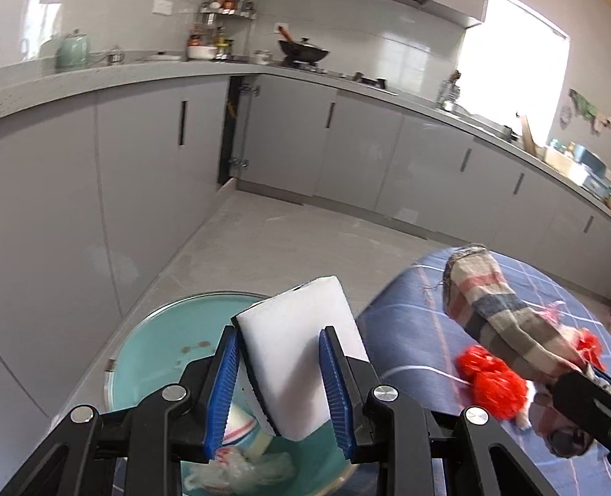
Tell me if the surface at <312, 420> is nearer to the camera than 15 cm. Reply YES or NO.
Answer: YES
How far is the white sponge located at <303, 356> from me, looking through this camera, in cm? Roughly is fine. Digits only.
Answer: 12
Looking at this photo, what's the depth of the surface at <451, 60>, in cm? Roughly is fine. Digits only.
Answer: 174
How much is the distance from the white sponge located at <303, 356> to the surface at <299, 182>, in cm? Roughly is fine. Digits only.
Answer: 174
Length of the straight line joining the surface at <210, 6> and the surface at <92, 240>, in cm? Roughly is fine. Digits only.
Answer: 179
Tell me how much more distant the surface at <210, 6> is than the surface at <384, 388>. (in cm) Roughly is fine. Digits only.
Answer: 141
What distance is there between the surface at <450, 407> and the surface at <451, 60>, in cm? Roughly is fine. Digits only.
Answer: 231
